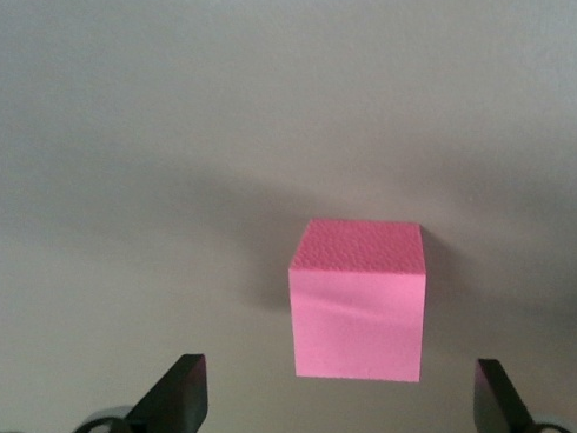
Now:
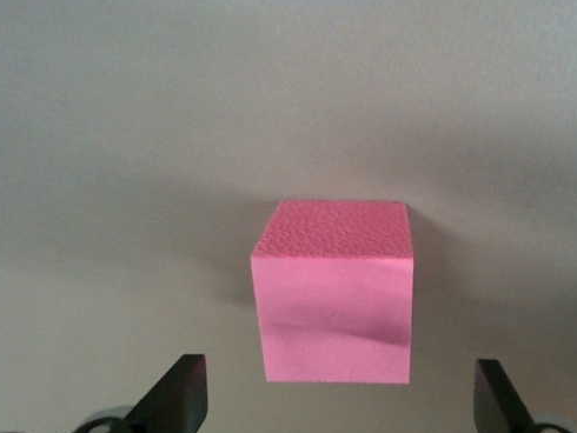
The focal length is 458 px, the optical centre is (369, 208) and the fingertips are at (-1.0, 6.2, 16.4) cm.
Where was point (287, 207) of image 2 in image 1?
[316, 225]
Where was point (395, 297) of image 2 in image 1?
[409, 307]
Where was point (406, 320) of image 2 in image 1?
[418, 327]
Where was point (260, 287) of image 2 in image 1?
[295, 295]
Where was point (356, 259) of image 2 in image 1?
[377, 274]
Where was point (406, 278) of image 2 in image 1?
[419, 291]
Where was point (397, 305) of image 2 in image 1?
[410, 314]
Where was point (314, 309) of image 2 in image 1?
[340, 316]
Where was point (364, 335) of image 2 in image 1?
[381, 340]
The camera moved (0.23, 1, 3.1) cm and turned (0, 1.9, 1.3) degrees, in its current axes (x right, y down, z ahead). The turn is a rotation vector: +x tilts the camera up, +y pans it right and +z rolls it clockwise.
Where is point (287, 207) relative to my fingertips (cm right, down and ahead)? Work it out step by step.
Match in image 1: (316, 225)
Lens distortion: small
Without the rotation = (316, 225) rotated by (0, -1.9, -1.3) degrees = (301, 226)
Parallax in y = 226 - 207 = 19 px
Pixels from centre = 226 - 208 = 18 px
Depth = (focal length × move down - pixels from centre × move ahead) / parallax = (458 × 1 - 18 × 3.1) / 19 = (458 - 55.8) / 19 = 402.2 / 19 = 21.2 cm
Right of the camera = (x - centre x) × depth / focal length = (287 - 369) × 21.2 / 458 = -3.8 cm
Down from the camera = (y - centre y) × depth / focal length = (207 - 208) × 21.2 / 458 = 0.0 cm
Offset = (right, down, depth) - fingertips = (-3.8, 0.0, 21.2) - (-1.0, 6.2, 16.4) = (-2.8, -6.2, 4.8) cm
Between the fingers? no
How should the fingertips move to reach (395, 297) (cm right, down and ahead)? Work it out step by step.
Match in image 1: (409, 307)
Lens distortion: small
Without the rotation = (409, 307) rotated by (0, -1.9, -1.3) degrees = (396, 306)
Parallax in y = 306 - 297 = 9 px, too small to triangulate
Estimated depth ≈ 17.3 cm
Right of the camera = (x - centre x) × depth / focal length = (395 - 369) × 17.3 / 458 = 1.0 cm
Down from the camera = (y - centre y) × depth / focal length = (297 - 208) × 17.3 / 458 = 3.4 cm
Offset = (right, down, depth) - fingertips = (1.0, 3.4, 17.3) - (-1.0, 6.2, 16.4) = (2.0, -2.8, 0.9) cm
Between the fingers? no
